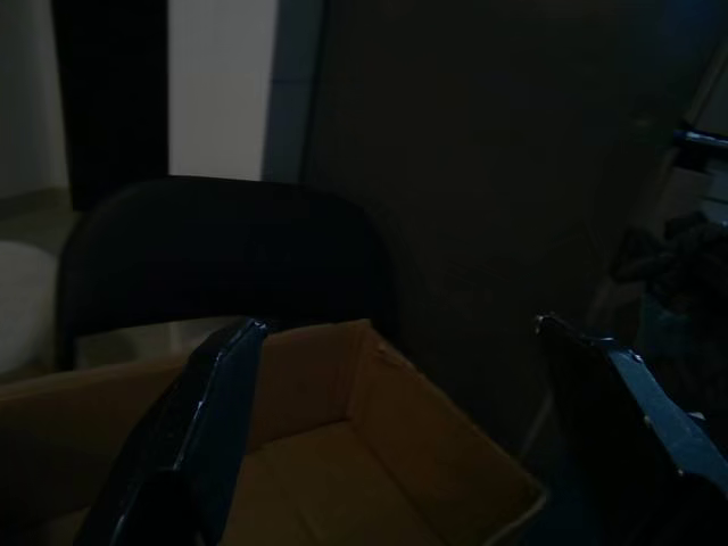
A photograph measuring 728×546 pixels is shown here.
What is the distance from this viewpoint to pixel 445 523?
1.751 ft

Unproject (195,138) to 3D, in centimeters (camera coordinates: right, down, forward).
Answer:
(-23.9, -17.8, 62.8)

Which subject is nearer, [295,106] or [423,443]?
[423,443]

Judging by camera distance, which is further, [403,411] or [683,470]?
[403,411]

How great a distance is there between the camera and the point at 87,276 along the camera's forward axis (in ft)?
1.693

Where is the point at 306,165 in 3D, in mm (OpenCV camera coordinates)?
(-102, -164, 732)

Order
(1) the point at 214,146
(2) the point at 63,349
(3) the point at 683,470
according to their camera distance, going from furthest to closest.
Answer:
(1) the point at 214,146, (2) the point at 63,349, (3) the point at 683,470

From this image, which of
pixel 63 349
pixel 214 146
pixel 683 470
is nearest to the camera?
pixel 683 470

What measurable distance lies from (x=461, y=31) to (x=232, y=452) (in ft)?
2.057

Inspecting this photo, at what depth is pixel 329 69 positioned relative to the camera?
2.202ft

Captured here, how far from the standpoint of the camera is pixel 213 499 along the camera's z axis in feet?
0.243

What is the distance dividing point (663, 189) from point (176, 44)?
0.642 meters

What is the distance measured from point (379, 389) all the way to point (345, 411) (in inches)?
3.52

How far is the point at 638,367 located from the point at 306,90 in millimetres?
667

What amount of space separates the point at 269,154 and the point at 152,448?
594mm

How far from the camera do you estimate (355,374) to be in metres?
0.640

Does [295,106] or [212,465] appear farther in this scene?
[295,106]

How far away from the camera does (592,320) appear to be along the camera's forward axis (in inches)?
25.78

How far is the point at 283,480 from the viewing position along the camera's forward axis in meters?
0.567

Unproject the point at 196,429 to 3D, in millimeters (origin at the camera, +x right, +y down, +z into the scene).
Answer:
(-27, 24, 70)

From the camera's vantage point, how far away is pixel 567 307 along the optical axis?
2.168 ft

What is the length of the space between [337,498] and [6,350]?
1.884ft

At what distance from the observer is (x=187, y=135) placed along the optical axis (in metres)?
0.630
